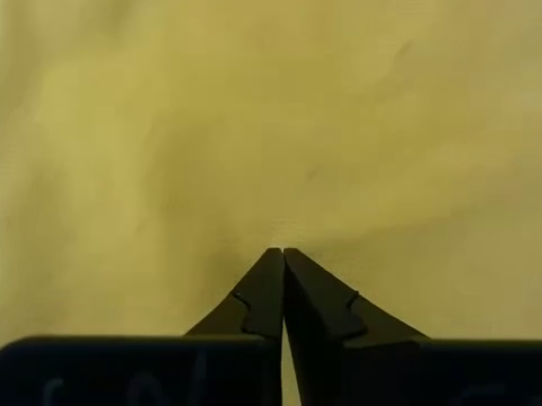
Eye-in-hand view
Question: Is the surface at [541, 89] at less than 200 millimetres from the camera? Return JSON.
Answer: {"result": true}

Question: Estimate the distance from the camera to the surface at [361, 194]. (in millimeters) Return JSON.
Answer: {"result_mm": 119}

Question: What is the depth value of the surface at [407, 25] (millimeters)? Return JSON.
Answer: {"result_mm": 128}

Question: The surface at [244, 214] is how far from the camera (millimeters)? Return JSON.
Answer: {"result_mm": 116}

